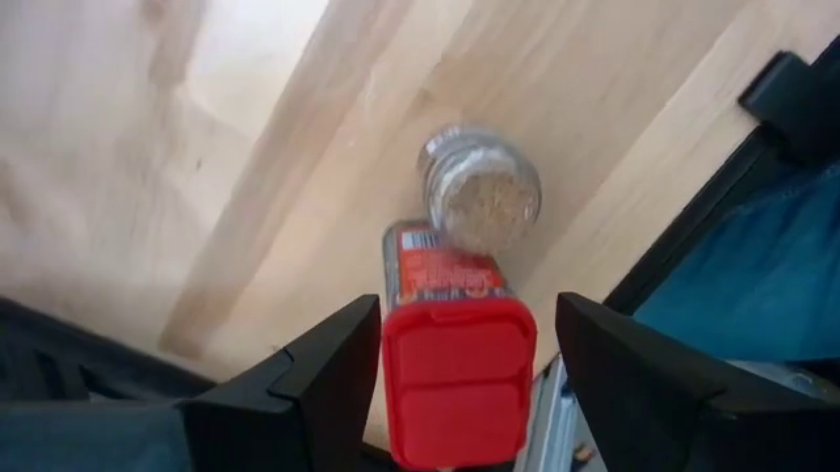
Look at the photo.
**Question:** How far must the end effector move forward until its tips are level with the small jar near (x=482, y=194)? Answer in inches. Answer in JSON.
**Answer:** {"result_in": 1.3}

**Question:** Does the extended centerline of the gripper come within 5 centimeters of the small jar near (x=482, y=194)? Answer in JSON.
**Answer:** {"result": true}

